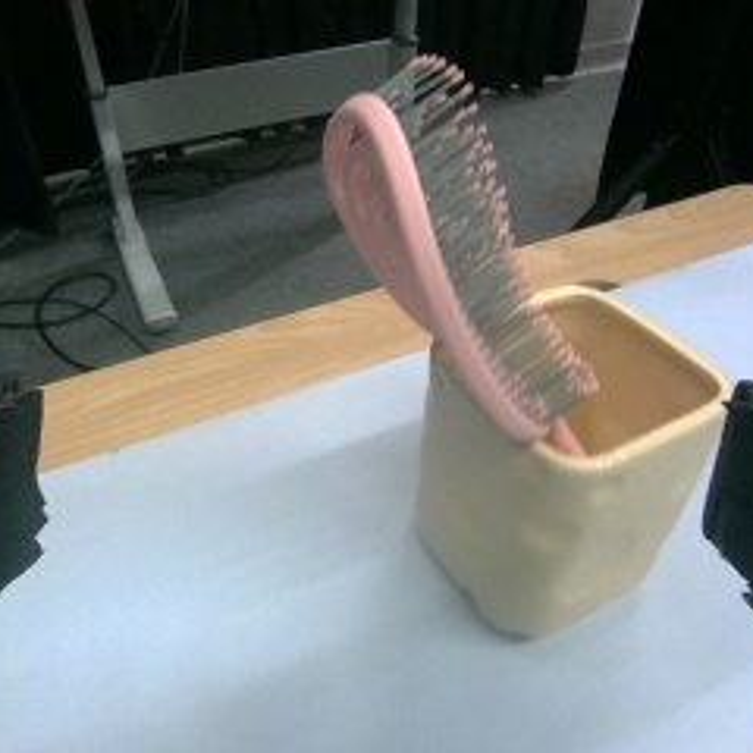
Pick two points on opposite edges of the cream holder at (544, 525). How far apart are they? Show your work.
Real size ≈ 10.1 cm
Opposite edges: (426, 393), (669, 525)
Size in pixels = √((669 - 426)² + (525 - 393)²) = 277 px
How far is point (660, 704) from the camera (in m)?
0.26
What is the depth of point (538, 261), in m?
0.53
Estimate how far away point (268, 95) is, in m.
1.64
